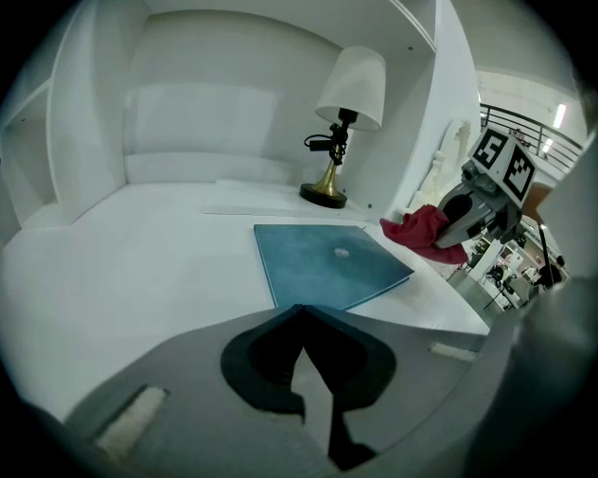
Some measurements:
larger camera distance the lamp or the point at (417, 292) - the lamp
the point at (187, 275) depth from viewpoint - 0.110 meters
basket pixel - no basket visible
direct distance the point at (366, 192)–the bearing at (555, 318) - bearing not found
